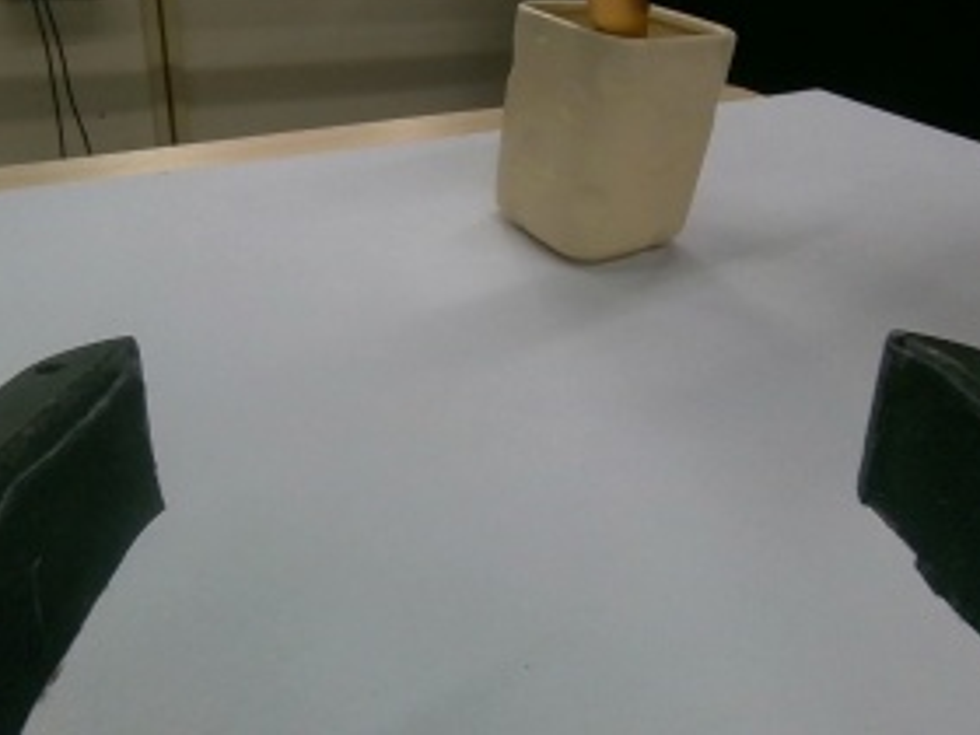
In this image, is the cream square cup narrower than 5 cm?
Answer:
No
